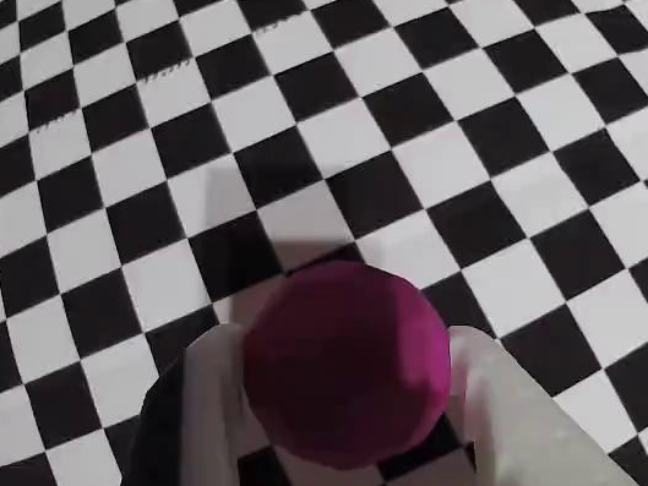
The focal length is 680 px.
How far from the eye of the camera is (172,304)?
17.3cm

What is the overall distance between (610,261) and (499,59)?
7.1 centimetres

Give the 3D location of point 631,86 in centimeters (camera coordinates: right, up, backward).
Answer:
(9.5, 4.9, -18.6)

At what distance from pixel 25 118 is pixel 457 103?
0.14 m

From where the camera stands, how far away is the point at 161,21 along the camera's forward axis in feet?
0.71

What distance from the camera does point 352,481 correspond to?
15.1 cm

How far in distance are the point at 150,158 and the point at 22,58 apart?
8.1 cm

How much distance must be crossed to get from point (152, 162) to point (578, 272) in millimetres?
124

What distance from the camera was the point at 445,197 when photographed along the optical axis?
177 mm

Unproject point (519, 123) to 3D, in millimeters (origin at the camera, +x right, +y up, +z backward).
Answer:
(56, 34, -184)

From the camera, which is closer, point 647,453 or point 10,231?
point 647,453

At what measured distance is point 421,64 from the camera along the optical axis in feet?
0.64

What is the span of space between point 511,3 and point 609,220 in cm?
8.2

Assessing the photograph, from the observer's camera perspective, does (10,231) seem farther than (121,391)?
Yes

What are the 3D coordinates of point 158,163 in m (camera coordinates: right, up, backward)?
(-0.049, 0.023, -0.191)

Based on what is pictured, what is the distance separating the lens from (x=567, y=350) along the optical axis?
6.20 inches

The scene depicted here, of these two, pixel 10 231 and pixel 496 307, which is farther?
pixel 10 231

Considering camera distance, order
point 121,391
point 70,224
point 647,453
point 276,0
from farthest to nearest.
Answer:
point 276,0, point 70,224, point 121,391, point 647,453

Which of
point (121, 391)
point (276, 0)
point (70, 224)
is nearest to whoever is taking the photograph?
point (121, 391)

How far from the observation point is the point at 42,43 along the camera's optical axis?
219mm

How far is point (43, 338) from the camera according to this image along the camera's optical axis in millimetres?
172

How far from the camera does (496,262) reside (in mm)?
169

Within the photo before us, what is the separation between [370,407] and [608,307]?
0.270ft
